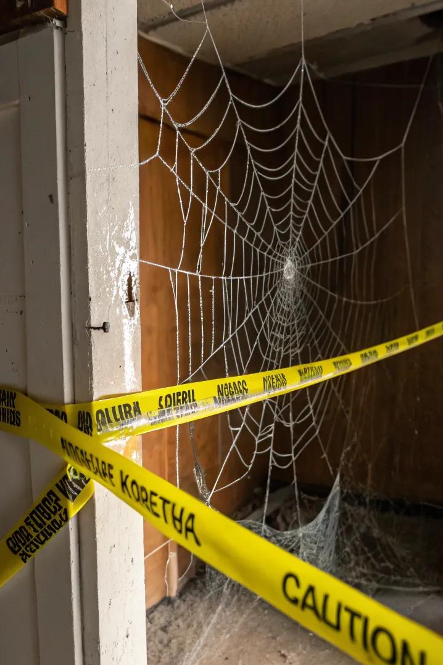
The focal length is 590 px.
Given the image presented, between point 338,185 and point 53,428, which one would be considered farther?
point 338,185

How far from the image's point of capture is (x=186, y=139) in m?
2.57

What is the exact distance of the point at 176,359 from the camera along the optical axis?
2.60 metres

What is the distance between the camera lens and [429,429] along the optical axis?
3.34 metres

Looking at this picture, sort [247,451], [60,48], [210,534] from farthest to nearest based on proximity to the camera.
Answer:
[247,451], [60,48], [210,534]

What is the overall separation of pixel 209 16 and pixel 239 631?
2.43 meters

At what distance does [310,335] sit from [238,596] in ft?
4.71

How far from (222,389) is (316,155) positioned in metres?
2.57

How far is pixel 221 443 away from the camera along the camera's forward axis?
2.95 meters

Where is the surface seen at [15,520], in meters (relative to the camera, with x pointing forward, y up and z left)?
(1.10, -0.35, 0.39)

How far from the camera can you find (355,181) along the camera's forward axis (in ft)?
11.4

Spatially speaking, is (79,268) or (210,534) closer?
(210,534)

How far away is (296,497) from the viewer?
3.11 m

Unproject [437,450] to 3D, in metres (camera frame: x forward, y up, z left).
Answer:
(3.32, -0.67, -1.22)

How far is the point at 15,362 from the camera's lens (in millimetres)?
1082

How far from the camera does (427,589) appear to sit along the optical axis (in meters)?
2.64

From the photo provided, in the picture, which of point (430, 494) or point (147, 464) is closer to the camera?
point (147, 464)

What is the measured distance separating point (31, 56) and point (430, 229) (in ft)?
8.99

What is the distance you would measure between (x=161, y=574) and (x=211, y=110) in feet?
6.88

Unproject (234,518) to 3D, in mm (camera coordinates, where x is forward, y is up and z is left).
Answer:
(3073, -978, -66)

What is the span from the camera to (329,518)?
309 centimetres

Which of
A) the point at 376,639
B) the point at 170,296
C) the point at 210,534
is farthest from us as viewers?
the point at 170,296

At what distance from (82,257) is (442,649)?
0.75m
